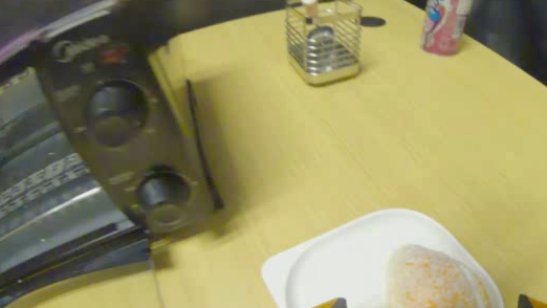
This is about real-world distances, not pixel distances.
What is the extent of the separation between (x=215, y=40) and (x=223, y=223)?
16.65 inches

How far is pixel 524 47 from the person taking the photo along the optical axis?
683 millimetres

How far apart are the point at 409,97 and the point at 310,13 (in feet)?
0.534

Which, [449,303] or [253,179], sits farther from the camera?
[253,179]

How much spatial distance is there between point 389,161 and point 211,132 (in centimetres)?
19.5

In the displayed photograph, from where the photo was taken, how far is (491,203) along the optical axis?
0.806ft

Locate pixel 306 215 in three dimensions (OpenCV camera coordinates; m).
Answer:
(0.025, 0.056, 0.274)

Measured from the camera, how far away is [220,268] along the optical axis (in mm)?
250

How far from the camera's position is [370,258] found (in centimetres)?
22.3

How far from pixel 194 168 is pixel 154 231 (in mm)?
68

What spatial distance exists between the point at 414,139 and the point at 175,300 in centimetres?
27.6

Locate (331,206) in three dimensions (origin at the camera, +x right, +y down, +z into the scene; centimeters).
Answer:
(4.7, 4.9, 27.6)

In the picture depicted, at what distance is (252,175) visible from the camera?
1.041ft

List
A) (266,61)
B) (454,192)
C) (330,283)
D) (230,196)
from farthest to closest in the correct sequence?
(266,61) > (230,196) > (454,192) > (330,283)

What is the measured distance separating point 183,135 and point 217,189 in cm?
10.9

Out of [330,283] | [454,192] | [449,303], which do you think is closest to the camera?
[449,303]

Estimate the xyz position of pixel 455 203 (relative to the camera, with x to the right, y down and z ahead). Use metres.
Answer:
(0.149, 0.048, 0.254)

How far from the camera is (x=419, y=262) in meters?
0.163

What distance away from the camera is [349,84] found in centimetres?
41.2

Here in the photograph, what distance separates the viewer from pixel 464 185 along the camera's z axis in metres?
0.266

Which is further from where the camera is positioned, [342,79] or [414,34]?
[414,34]

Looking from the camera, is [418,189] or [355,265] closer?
[355,265]

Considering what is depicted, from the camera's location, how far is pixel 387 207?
0.265m
